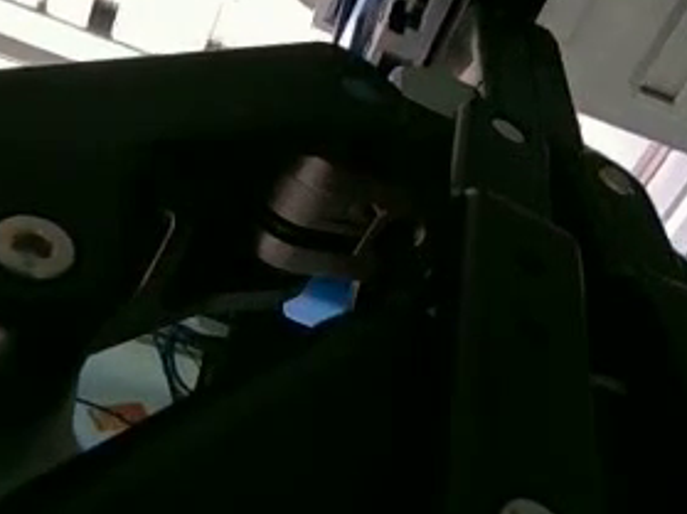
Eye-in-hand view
What's the spatial distance between point (365, 124) and point (523, 284) in mm?
Answer:
33 millimeters
How distant is point (469, 55) from point (77, 276) in mm?
Answer:
86 millimeters
Which is nearest the camera out of point (365, 124) and point (414, 45)?
Answer:
Point (365, 124)
What's the distance from my viewpoint to point (523, 284) in mm?
Answer:
91 millimeters
Measure the straight-line distance from point (25, 266) to point (461, 446). Measure in mm.
Answer:
38 millimeters
How far is point (77, 276) from where the picture was taken in mm?
Answer:
82 millimeters
Point (469, 55) is how far from the camera in mm?
Answer:
150 millimeters
